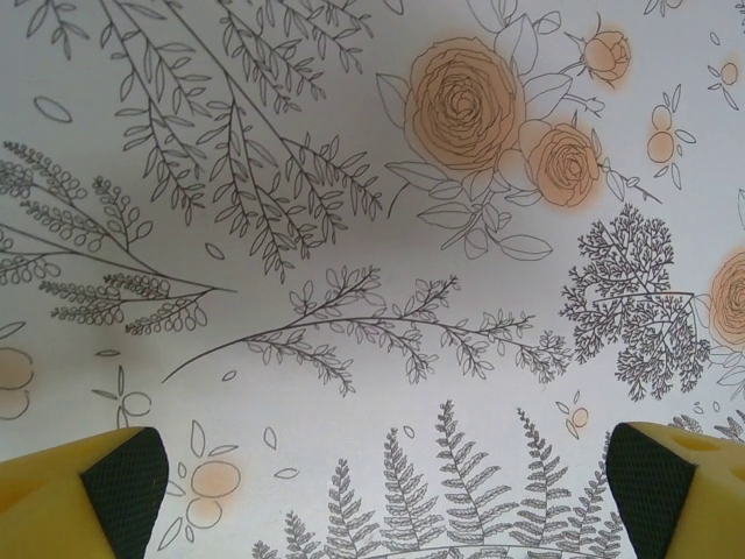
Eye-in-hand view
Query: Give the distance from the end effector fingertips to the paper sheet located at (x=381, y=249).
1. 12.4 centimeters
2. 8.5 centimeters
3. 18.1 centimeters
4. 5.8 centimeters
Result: 4.
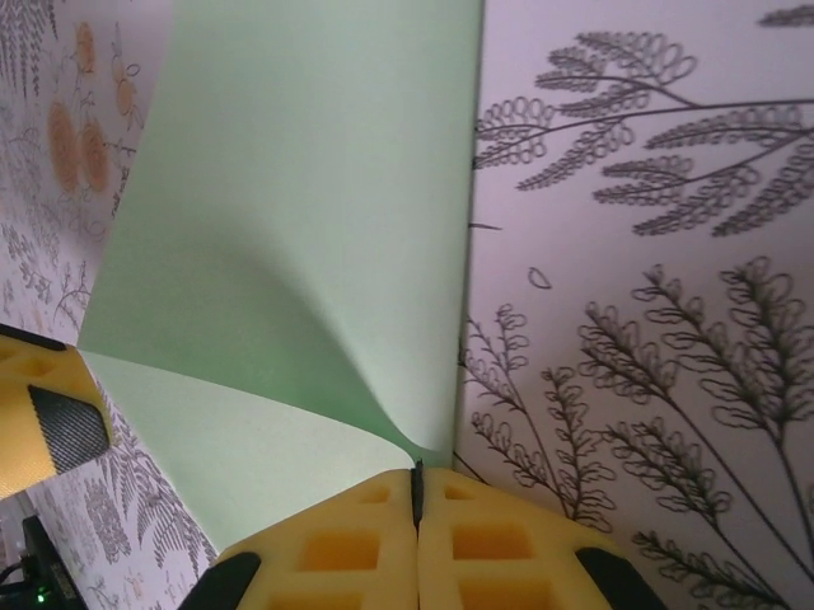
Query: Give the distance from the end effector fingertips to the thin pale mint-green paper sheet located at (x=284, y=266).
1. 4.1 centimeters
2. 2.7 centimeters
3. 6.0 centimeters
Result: 3.
